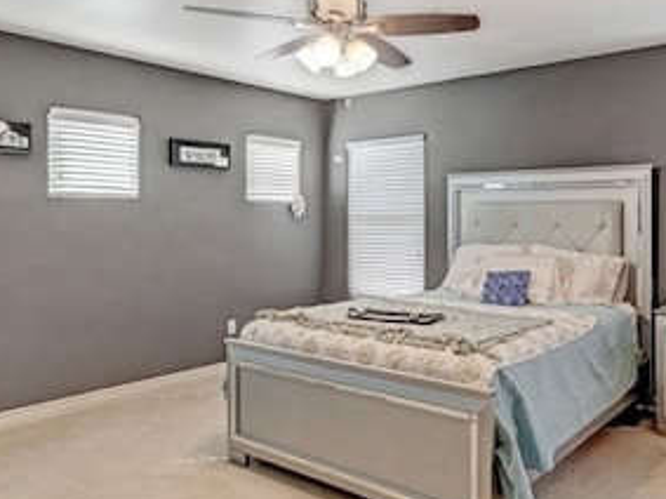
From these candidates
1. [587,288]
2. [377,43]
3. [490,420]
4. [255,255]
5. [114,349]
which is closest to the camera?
[490,420]

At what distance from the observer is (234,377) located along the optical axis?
3.57 metres

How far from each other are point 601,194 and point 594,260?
53 centimetres

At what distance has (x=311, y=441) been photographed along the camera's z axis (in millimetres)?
3148

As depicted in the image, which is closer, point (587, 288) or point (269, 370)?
point (269, 370)

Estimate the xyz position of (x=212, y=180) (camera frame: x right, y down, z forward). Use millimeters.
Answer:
(-993, -622, 5574)

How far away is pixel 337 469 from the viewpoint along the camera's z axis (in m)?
3.04

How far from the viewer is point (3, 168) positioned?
4473 millimetres

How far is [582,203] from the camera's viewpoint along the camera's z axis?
172 inches

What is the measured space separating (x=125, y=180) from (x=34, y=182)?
0.64 metres

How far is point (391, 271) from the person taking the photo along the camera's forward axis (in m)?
5.91

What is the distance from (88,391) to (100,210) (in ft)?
4.37

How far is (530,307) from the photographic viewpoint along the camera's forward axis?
3.94 meters

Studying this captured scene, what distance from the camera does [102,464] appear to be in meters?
3.69

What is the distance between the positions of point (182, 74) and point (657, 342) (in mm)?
4216

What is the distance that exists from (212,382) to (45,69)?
2643 mm

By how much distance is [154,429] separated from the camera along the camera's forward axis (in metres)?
4.22

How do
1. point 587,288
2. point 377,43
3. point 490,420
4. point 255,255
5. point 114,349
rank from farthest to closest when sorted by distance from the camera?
point 255,255 → point 114,349 → point 587,288 → point 377,43 → point 490,420

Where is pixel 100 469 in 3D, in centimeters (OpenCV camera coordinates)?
(-121, 118, 362)

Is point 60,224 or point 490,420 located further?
point 60,224

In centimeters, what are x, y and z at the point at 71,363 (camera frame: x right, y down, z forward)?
(-181, 80, 479)

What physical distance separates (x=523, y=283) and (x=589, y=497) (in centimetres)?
151

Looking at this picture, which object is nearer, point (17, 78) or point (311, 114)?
point (17, 78)
